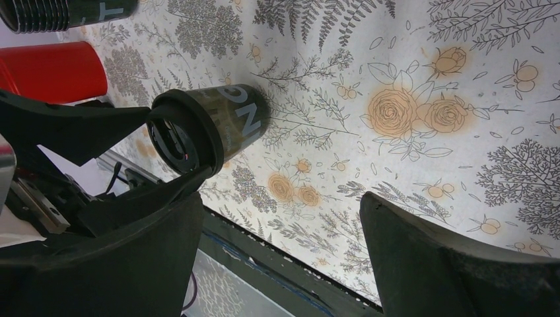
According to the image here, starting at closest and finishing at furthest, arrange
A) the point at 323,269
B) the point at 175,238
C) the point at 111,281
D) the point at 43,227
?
the point at 111,281
the point at 175,238
the point at 43,227
the point at 323,269

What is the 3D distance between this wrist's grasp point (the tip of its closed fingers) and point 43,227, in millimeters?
132

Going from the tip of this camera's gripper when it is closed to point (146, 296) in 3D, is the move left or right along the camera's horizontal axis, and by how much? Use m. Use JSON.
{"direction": "left", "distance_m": 0.041}

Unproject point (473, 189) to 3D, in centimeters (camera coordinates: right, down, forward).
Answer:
(15.1, 2.2, 22.3)

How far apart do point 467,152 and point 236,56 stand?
24.6cm

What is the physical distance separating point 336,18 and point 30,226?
0.832 ft

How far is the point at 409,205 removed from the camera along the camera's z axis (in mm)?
263

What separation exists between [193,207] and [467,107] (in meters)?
0.198

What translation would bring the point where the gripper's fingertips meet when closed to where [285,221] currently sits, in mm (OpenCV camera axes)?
(5, 62, 235)

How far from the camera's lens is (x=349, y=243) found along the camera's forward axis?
12.95 inches

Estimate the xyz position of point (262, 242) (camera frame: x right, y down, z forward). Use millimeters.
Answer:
(-31, 125, 441)

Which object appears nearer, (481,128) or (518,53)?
(518,53)

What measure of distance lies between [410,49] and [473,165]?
100 mm

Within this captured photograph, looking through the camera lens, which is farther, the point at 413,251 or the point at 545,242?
the point at 545,242

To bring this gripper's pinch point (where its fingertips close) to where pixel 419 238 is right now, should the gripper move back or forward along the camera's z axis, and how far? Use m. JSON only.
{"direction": "back", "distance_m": 0.065}

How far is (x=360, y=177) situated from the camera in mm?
284

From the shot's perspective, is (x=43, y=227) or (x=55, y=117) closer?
(x=43, y=227)

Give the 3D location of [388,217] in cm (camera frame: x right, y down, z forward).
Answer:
(4.0, 2.1, 10.8)

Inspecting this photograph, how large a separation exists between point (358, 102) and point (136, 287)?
22.2 cm

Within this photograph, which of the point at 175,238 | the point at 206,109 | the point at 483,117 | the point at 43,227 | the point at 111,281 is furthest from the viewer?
the point at 206,109

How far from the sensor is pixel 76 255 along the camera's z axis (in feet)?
0.226

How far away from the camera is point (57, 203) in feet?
0.593

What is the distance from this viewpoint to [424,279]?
81 mm

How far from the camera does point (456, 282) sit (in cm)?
6.6

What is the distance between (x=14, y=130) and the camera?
181mm

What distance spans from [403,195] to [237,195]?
0.811 ft

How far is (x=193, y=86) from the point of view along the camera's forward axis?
0.390m
